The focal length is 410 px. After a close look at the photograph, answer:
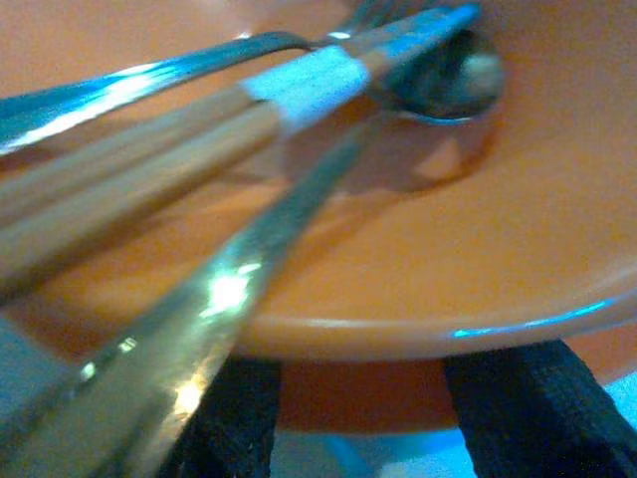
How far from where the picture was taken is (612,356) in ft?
0.259

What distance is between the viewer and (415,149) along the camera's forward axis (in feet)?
0.359

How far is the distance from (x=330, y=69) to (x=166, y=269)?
4.8 centimetres

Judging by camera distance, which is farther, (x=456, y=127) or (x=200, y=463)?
(x=456, y=127)

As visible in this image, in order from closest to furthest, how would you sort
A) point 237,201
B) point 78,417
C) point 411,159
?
point 78,417
point 237,201
point 411,159

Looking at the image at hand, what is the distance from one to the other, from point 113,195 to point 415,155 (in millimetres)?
75

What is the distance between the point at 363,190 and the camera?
0.093 meters

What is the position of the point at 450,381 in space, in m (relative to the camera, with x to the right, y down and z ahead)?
(0.024, 0.026, 0.072)

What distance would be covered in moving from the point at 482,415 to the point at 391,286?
30 millimetres

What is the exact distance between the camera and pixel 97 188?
0.061 meters

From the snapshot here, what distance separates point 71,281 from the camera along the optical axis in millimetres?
61

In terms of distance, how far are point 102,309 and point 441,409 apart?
63 millimetres

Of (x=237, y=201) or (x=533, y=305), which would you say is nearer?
(x=533, y=305)

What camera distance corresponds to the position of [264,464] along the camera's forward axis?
0.068m

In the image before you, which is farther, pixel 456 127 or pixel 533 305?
pixel 456 127

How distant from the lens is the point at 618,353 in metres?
0.079

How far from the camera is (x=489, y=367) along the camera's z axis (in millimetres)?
63

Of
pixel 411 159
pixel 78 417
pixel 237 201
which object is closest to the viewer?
pixel 78 417

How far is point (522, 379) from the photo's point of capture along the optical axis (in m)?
0.057

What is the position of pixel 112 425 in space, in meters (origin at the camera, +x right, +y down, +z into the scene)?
(-0.026, 0.023, 0.050)

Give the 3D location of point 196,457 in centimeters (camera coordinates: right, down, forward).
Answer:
(-1.7, 3.0, 5.5)

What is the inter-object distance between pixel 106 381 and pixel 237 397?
18 millimetres

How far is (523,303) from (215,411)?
4.6 cm
